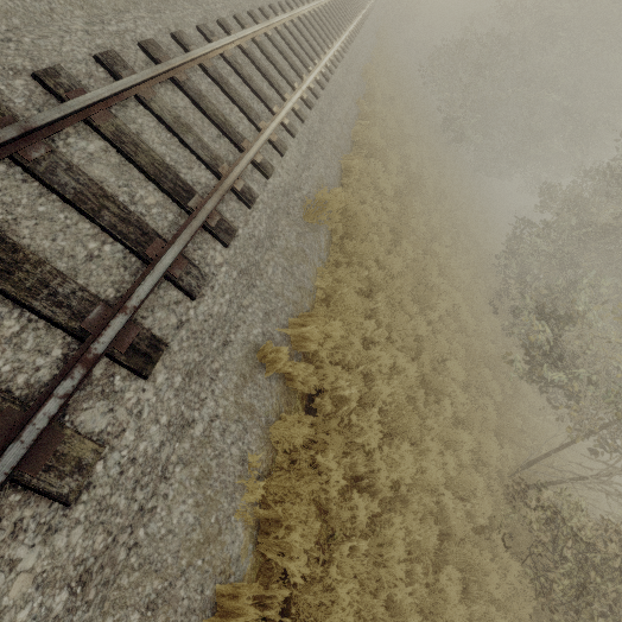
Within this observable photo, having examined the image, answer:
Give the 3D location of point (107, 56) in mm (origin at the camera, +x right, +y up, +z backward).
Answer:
(-2450, 3077, -4446)

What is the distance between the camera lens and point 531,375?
37.1ft

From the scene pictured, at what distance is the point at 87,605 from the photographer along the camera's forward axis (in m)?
2.53

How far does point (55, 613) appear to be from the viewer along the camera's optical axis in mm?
2366

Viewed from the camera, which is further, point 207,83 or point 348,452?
point 207,83

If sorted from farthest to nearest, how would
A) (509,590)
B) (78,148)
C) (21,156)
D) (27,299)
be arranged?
(509,590) → (78,148) → (21,156) → (27,299)

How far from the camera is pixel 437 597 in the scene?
544 cm

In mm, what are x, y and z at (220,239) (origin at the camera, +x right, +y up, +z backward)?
(-1100, 888, -4599)

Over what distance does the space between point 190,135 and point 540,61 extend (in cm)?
2577

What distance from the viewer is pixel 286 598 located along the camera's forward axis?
13.9 ft

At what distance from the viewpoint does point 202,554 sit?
3215 millimetres

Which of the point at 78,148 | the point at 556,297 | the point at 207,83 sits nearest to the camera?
the point at 78,148

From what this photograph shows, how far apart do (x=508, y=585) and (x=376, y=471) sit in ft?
11.5

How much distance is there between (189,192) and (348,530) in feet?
14.9

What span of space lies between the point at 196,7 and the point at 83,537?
8.45 meters

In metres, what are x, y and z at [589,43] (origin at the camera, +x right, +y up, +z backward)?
(15.41, 14.85, -19.71)

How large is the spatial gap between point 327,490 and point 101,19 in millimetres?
6838

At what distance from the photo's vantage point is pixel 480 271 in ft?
52.8

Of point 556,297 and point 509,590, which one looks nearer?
point 509,590

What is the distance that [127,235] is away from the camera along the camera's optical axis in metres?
3.65

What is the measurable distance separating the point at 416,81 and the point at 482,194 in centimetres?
1177

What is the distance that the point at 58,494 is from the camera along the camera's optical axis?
2519 millimetres

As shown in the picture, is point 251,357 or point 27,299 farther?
point 251,357
